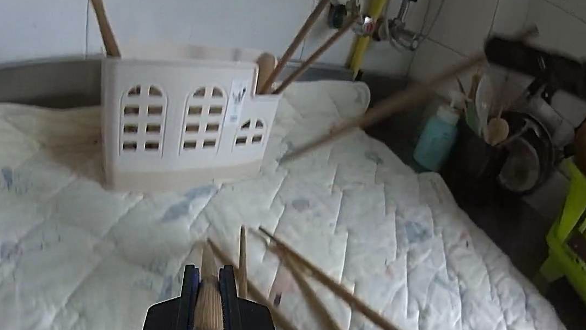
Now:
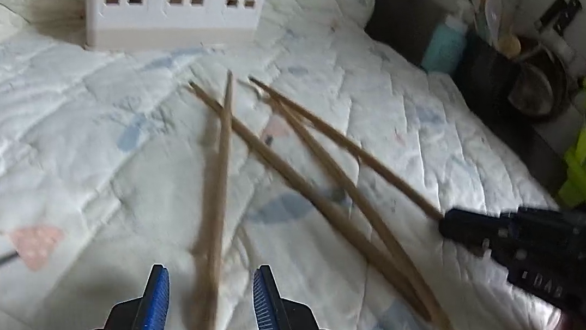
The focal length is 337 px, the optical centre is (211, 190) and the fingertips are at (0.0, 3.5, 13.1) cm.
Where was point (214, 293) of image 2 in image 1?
out of view
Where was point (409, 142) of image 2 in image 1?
[397, 272]
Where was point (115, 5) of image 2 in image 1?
[132, 151]
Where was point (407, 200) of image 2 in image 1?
out of view
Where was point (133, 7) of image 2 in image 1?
[149, 152]
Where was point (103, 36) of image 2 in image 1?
[122, 178]
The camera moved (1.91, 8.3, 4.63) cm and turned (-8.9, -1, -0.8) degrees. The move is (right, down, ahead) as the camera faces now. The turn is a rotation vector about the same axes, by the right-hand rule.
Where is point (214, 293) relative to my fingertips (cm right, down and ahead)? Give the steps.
Same point in image 1: out of view, so can't triangulate
Estimated depth ≈ 14.2 cm
Right of the camera ≈ 0.1 cm
Down from the camera ≈ 4.5 cm
From the fingertips = (right, down, depth) - fingertips = (0.1, 4.5, 14.2) - (0.0, 3.5, 13.1) = (0.1, 1.0, 1.1) cm
Between the fingers? maybe
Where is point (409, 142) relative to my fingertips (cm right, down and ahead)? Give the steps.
Same point in image 1: (397, 272)
Lens distortion: too large to triangulate
Estimated depth ≈ 26.6 cm
Right of the camera ≈ 18.0 cm
Down from the camera ≈ -4.3 cm
From the fingertips = (right, down, depth) - fingertips = (18.0, -4.3, 26.6) - (0.0, 3.5, 13.1) = (18.0, -7.8, 13.5) cm
Between the fingers? no
